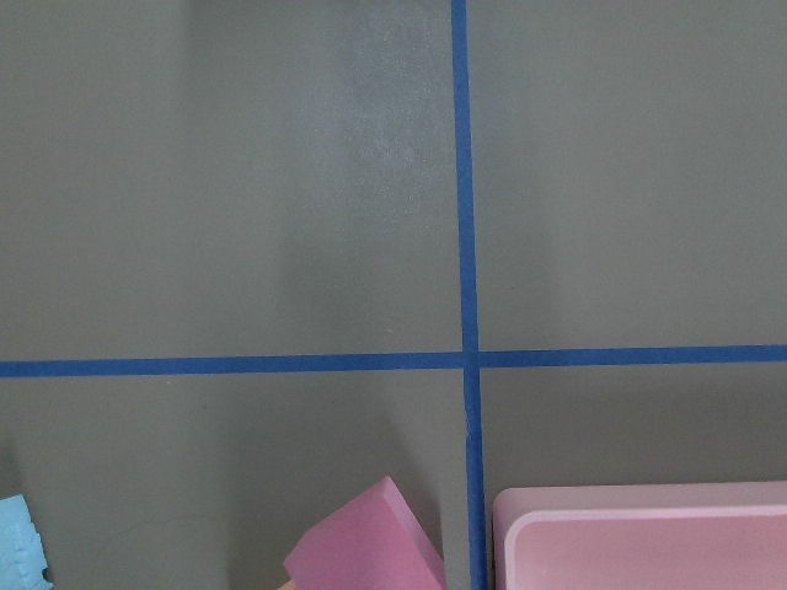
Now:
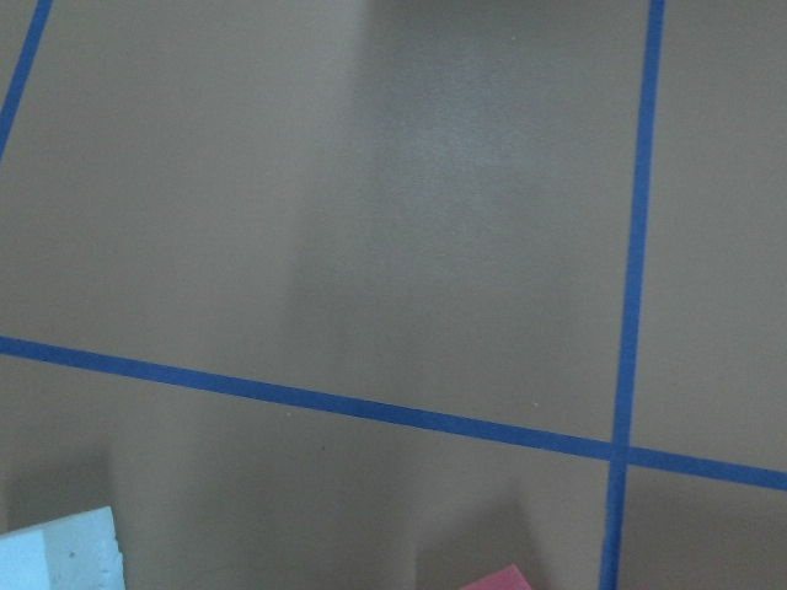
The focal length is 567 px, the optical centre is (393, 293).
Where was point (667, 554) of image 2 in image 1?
[526, 441]
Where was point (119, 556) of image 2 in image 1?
[37, 536]
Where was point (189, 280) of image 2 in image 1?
[60, 279]
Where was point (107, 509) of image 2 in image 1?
[19, 497]
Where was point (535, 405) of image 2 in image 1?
[390, 331]
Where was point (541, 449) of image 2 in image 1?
[401, 369]
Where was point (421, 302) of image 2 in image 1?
[273, 259]
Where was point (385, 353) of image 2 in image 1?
[248, 311]
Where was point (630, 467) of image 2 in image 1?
[481, 370]
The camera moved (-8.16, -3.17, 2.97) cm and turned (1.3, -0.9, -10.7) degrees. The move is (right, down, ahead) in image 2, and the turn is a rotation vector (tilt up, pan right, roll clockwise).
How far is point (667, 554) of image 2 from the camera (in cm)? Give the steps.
In image 1: (526, 441)
Lens distortion: small
With the camera's turn undone = (526, 441) rotated by (-1.3, 0.9, 10.7) degrees = (505, 479)
Shift in x = 505 - 667 = -162 px
Pixels from centre = 505 - 393 = 112 px
Depth = (focal length * move right - pixels from centre * move ahead) / shift = (567 * (-8.16) - 112 * 2.97) / (-162) = (-4626.72 - 332.64) / (-162) = -4959.36 / (-162) = 30.6 cm
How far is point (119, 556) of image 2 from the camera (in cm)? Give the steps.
In image 1: (37, 536)
Lens distortion: small
With the camera's turn undone = (37, 536) rotated by (-1.3, 0.9, 10.7) degrees = (6, 479)
Shift in x = 6 - 119 = -113 px
Pixels from centre = 6 - 393 = -387 px
Depth = (focal length * move right - pixels from centre * move ahead) / shift = (567 * (-8.16) - (-387) * 2.97) / (-113) = (-4626.72 - (-1149.39)) / (-113) = -3477.33 / (-113) = 30.8 cm
